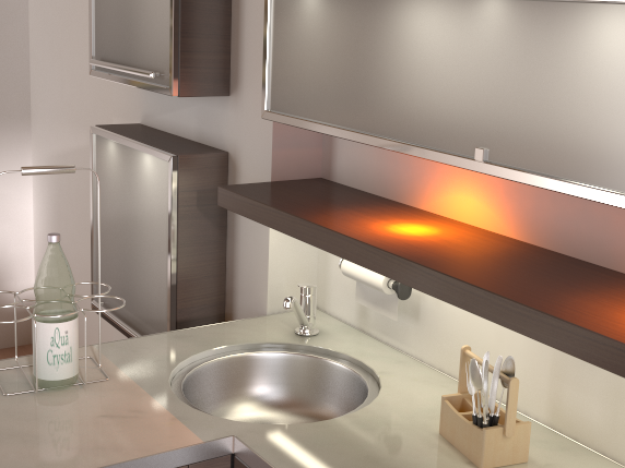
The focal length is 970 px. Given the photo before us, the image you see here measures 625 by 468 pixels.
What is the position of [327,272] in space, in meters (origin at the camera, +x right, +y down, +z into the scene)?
(0.04, 0.10, 2.53)

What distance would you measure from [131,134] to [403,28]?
53.1 inches

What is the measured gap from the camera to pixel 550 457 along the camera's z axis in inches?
70.4

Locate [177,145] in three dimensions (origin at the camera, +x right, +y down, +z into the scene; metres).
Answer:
(-0.37, -0.24, 2.68)

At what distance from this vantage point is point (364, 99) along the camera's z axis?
180cm

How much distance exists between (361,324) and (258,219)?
0.42 meters

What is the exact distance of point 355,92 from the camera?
1824 mm

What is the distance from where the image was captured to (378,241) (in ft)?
6.15

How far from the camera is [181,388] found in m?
2.07

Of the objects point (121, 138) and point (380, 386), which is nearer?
point (380, 386)

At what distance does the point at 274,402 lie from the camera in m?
2.30

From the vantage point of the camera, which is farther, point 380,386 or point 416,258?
point 380,386

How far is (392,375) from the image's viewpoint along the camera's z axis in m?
2.15

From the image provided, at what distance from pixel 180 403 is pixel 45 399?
0.27 m

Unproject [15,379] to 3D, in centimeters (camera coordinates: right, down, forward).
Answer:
(-62, 30, 205)

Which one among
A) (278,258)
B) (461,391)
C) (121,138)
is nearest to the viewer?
(461,391)

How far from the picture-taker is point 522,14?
4.74 feet

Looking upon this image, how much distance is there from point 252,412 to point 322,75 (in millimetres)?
836

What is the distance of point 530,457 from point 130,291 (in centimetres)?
145

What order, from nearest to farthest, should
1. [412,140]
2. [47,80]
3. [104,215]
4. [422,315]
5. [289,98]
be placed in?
[412,140], [289,98], [422,315], [104,215], [47,80]

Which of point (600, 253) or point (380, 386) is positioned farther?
point (380, 386)

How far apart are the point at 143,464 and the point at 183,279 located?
93 centimetres

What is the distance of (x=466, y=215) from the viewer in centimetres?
206
